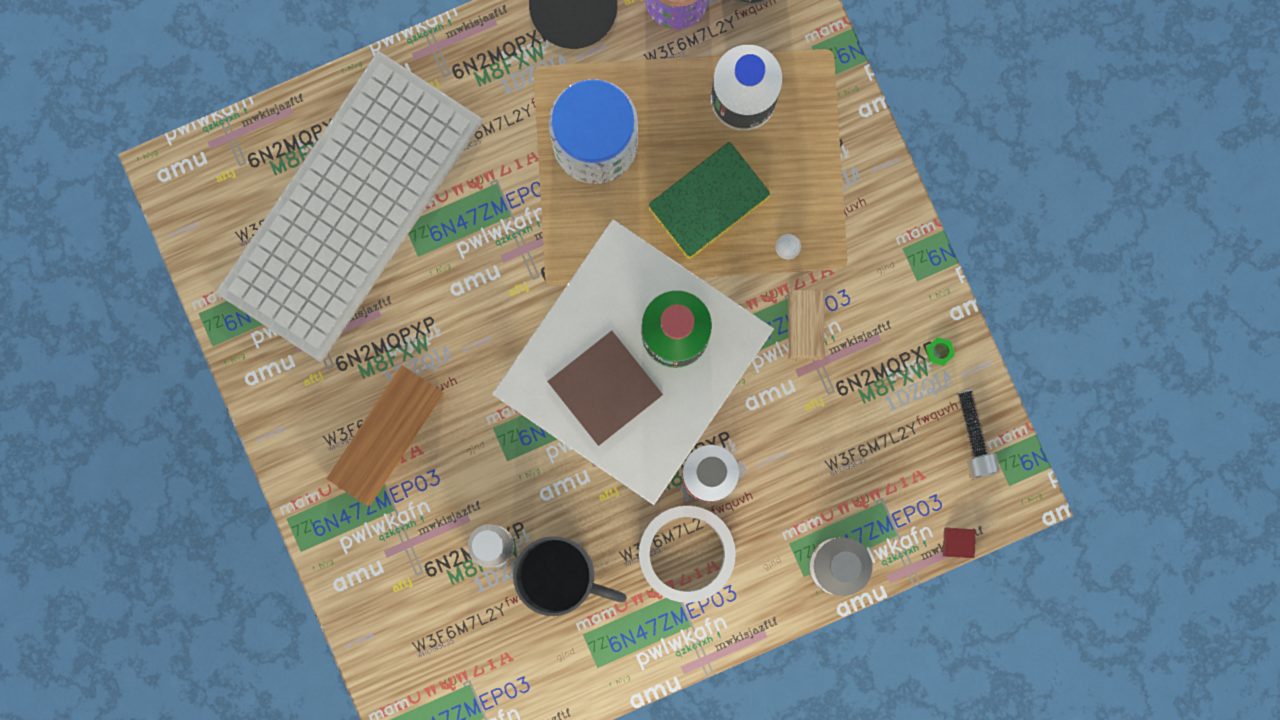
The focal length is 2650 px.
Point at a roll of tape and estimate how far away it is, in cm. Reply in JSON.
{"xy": [723, 537], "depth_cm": 266.0}
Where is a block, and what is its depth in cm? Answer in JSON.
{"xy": [385, 435], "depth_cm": 267.2}
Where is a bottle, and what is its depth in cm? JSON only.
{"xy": [710, 473], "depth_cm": 259.1}
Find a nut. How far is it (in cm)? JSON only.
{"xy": [948, 347], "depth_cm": 270.9}
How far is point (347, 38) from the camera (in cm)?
335.5
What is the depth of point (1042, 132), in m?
3.345
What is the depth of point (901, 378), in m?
2.720
